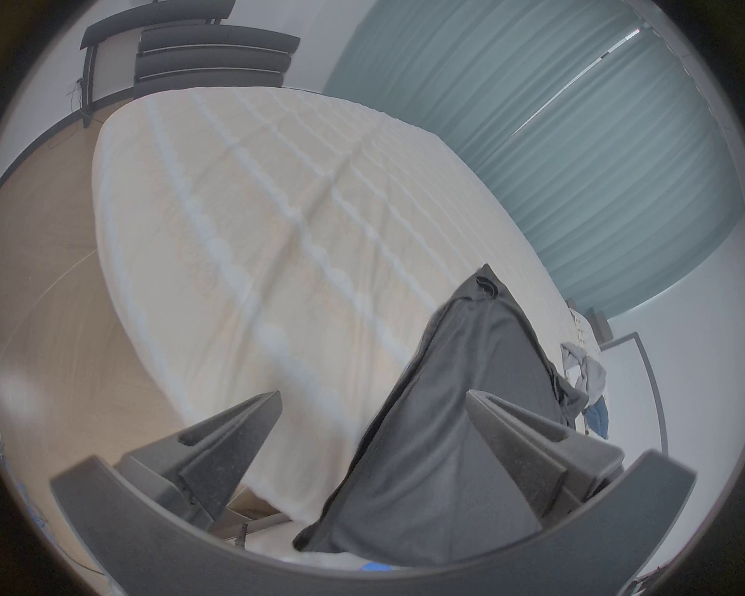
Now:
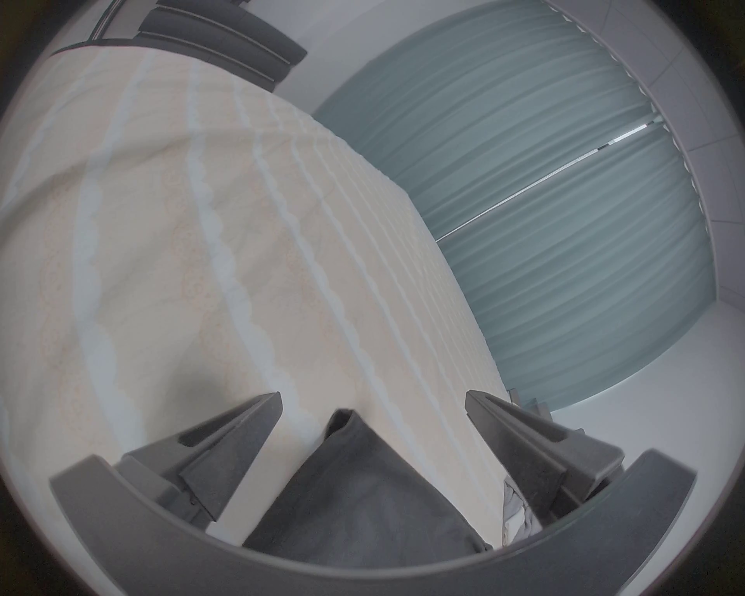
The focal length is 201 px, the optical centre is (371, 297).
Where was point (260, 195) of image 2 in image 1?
[395, 163]
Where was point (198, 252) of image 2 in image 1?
[398, 184]
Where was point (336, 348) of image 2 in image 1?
[445, 216]
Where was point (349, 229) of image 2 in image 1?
[427, 172]
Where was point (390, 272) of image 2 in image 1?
[452, 191]
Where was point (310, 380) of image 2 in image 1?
[442, 222]
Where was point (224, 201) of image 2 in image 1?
[390, 167]
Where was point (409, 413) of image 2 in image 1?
[480, 249]
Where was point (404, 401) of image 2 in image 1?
[477, 243]
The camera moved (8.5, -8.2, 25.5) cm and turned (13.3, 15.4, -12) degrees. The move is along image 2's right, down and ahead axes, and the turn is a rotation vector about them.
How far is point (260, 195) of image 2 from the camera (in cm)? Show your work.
Match in image 1: (395, 163)
Lens distortion: too large to triangulate
Depth ≈ 14.8 cm
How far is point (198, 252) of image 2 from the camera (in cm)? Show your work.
Match in image 1: (398, 184)
Lens distortion: too large to triangulate
Depth ≈ 9.0 cm
